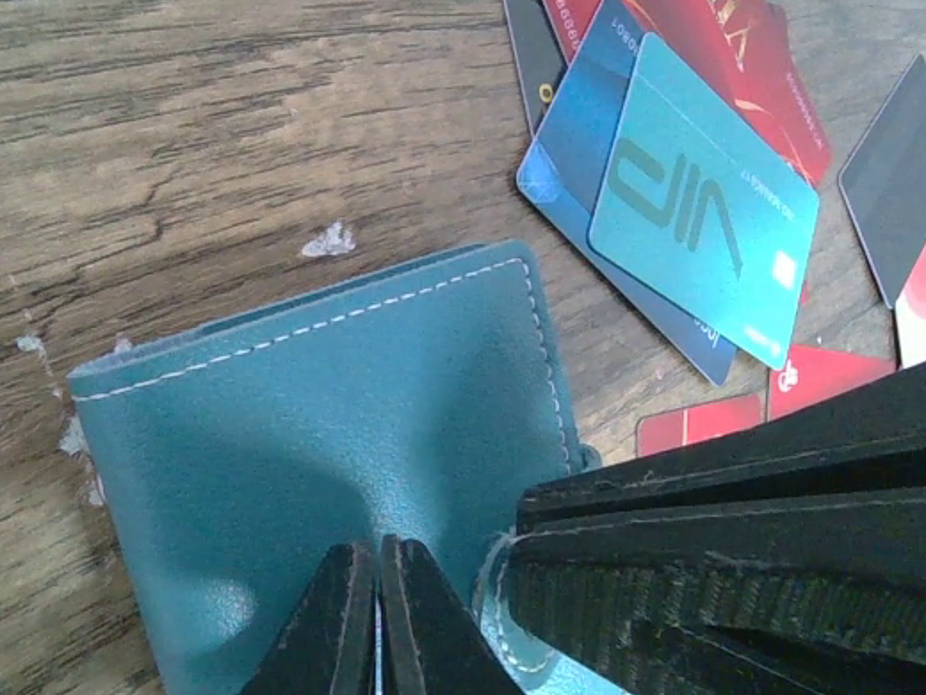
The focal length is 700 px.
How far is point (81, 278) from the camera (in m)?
0.094
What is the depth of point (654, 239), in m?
0.159
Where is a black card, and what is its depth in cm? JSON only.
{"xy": [887, 179], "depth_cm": 23.7}
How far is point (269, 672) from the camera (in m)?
0.061
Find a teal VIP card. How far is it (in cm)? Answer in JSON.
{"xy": [706, 216], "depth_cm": 17.0}
